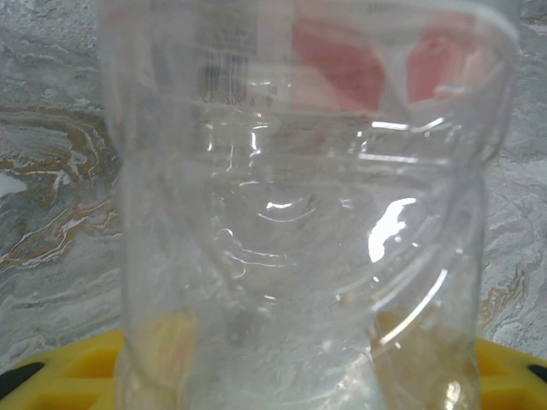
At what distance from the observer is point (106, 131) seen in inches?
6.61

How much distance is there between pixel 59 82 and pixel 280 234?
0.137 m

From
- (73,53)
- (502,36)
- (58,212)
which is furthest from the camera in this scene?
(502,36)

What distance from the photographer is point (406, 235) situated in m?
0.192

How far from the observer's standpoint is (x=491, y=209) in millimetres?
217

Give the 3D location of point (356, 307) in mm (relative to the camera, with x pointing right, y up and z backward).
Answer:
(40, -52, -171)

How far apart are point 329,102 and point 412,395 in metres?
0.170

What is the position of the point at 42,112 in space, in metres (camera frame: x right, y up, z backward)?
(-0.116, 0.046, -0.163)

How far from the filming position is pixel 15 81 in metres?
0.164

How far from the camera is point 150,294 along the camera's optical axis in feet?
0.492

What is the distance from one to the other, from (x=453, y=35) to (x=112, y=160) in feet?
0.848

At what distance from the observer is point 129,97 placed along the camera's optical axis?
175 millimetres

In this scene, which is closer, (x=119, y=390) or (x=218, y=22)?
(x=119, y=390)

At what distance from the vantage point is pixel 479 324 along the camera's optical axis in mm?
189

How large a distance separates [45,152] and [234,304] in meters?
0.115

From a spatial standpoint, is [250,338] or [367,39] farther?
[367,39]

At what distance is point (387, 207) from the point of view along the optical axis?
0.635ft

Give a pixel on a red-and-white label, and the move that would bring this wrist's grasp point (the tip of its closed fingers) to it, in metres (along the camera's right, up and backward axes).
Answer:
[342,68], offset (0.040, 0.123, -0.122)
